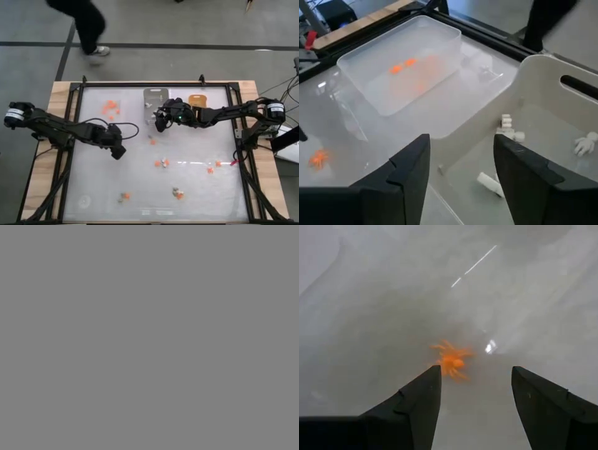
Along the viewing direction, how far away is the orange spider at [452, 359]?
Approximately 14.7 centimetres
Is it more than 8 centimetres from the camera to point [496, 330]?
Yes
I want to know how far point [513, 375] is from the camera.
Approximately 10.3 centimetres
